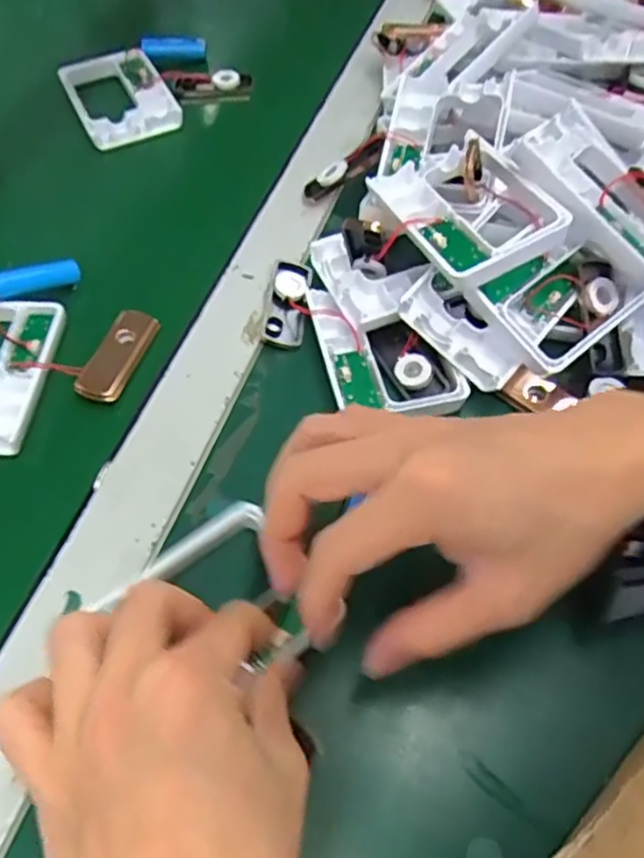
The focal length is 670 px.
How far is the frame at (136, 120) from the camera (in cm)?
49.9
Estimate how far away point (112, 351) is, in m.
0.361
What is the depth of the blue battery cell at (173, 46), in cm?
53.1
